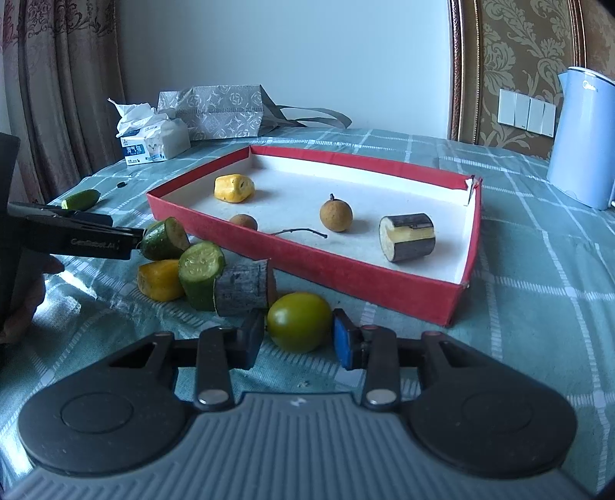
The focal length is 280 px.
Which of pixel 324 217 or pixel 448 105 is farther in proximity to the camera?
pixel 448 105

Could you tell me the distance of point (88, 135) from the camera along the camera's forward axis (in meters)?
0.82

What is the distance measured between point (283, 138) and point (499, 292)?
48.6 centimetres

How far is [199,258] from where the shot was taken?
18.0cm

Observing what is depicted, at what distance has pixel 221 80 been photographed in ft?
2.73

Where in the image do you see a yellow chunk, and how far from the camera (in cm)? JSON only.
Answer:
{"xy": [233, 187], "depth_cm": 29.9}

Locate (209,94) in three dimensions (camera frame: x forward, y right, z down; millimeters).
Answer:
(561, -196, -338)

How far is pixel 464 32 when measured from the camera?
44.3cm

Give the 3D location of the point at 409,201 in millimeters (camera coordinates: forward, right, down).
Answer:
(292, 123, -47)

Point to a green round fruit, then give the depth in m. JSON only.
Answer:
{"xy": [299, 321], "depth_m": 0.139}

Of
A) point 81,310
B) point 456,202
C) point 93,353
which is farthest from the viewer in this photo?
point 456,202

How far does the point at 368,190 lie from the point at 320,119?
408 mm

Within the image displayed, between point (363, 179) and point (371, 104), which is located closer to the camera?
point (363, 179)

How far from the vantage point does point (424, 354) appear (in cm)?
7.7

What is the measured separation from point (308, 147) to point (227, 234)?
1.095ft

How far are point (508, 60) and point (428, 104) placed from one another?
0.885 ft

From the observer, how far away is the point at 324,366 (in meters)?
0.14

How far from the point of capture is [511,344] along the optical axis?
0.14 meters

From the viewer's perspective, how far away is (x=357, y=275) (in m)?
0.17

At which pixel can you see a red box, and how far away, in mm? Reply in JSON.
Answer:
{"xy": [346, 269], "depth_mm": 171}
